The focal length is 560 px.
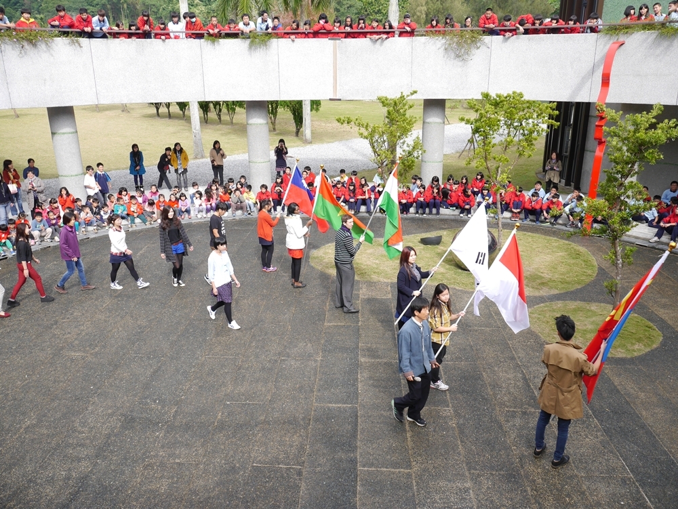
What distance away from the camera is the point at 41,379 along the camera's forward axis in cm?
889

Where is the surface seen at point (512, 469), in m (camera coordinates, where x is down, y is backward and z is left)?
(2.59, -6.74, -2.09)

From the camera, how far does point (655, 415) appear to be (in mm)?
7828

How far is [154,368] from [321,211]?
4.55 meters

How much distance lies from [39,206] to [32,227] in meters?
0.82

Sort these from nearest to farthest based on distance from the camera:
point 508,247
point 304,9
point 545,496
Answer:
point 545,496, point 508,247, point 304,9

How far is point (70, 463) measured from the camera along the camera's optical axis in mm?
6984

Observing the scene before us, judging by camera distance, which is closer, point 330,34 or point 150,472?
point 150,472

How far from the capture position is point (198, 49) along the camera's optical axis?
1789cm

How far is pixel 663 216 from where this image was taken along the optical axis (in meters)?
15.5

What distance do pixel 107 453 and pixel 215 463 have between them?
4.78 ft

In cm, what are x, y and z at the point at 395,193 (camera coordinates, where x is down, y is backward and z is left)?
(-114, -1046, -106)

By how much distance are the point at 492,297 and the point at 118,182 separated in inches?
849

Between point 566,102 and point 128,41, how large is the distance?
1638cm

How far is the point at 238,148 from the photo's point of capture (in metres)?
35.0

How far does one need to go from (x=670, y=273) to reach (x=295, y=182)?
9.04 meters

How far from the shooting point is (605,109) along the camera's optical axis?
422 inches

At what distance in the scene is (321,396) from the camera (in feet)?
27.2

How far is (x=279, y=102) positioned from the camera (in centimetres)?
4394

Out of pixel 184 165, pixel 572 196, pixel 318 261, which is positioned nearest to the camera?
pixel 318 261

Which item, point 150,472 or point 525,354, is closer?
point 150,472

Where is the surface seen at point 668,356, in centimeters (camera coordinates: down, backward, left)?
(173, -944, -555)
